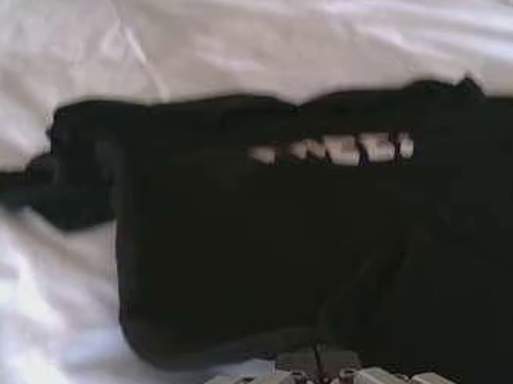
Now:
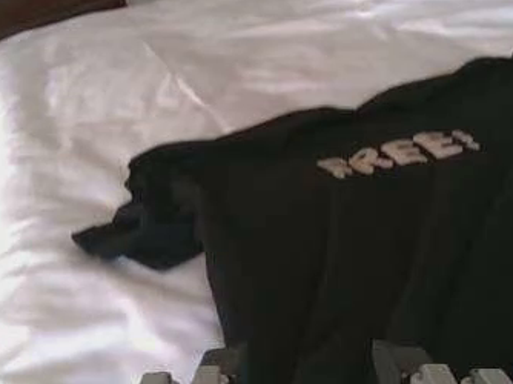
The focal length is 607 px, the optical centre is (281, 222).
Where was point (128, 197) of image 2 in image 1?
[47, 146]
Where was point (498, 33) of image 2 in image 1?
[451, 57]
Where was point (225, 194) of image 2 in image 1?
[148, 164]
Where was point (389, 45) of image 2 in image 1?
[345, 44]
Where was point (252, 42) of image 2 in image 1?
[212, 8]
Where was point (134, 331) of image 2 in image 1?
[23, 291]
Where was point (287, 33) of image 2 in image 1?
[249, 7]
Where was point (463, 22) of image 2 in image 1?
[421, 38]
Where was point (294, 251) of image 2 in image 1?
[206, 239]
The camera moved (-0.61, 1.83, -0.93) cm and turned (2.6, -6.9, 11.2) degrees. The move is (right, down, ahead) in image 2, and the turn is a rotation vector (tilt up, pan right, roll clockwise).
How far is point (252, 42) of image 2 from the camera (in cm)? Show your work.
Match in image 1: (212, 8)
Lens distortion: small
With the camera's turn undone = (212, 8) rotated by (-2.6, 6.9, -11.2) degrees = (249, 50)
Disparity in y = 50 - 42 = 8 px, too small to triangulate
Depth by eye ≈ 110.6 cm
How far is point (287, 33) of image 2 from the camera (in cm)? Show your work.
Match in image 1: (249, 7)
Lens distortion: small
With the camera's turn undone = (249, 7) rotated by (-2.6, 6.9, -11.2) degrees = (284, 41)
Disparity in y = 41 - 33 = 8 px, too small to triangulate
Depth by eye ≈ 109.5 cm
